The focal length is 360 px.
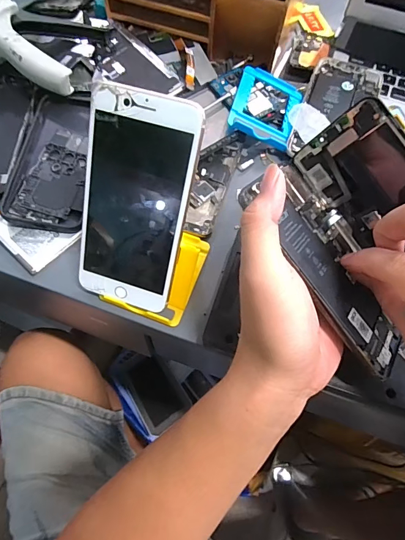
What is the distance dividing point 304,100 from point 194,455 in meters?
0.352

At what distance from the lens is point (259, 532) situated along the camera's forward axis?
82.3 cm

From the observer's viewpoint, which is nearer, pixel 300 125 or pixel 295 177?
pixel 295 177

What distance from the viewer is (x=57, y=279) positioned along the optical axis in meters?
0.303

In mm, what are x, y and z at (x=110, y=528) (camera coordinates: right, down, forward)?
(-67, 187, 265)

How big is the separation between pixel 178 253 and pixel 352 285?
0.416 feet

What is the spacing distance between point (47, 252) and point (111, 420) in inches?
10.84

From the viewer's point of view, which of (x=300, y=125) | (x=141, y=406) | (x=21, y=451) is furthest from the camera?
(x=141, y=406)

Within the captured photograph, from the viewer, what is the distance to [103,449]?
44.4cm

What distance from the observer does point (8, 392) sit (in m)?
0.449

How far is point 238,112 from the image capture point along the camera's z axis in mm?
354

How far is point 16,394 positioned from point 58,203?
10.57 inches

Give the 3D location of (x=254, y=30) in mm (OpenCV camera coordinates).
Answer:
(55, -257, 376)

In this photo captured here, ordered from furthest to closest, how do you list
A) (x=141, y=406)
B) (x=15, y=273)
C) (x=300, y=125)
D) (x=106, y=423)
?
(x=141, y=406)
(x=106, y=423)
(x=300, y=125)
(x=15, y=273)

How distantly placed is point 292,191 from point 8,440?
1.456 feet

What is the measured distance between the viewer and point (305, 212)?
26.0cm

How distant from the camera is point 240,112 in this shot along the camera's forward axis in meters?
0.355

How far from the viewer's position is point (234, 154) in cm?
36.6

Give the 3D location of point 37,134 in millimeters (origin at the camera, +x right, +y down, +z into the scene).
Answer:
(-161, -132, 342)

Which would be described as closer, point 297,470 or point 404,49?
point 404,49

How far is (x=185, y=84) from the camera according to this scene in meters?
0.369

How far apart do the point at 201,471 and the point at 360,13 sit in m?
0.533

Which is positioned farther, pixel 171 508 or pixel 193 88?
pixel 193 88
